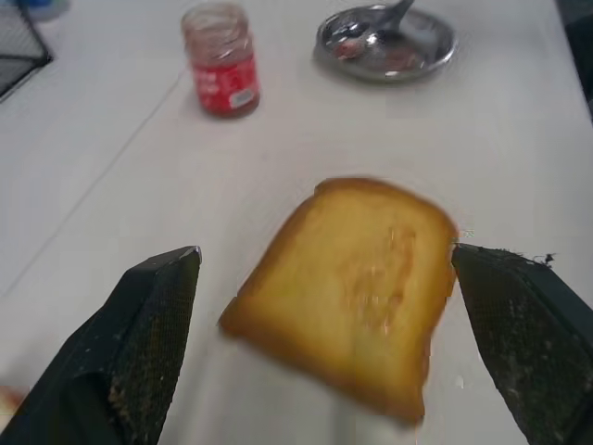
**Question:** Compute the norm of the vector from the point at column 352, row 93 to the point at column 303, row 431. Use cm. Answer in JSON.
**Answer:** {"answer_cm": 28.5}

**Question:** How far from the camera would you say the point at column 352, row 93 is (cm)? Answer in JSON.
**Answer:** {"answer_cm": 34.6}

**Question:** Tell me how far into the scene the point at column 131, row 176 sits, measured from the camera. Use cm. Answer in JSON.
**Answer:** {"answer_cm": 29.2}

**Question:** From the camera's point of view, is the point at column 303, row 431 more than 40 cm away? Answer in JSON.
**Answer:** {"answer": false}

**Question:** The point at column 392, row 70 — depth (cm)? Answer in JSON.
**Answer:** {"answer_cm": 33.6}

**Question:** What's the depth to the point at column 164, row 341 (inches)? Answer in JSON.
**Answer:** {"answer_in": 2.9}

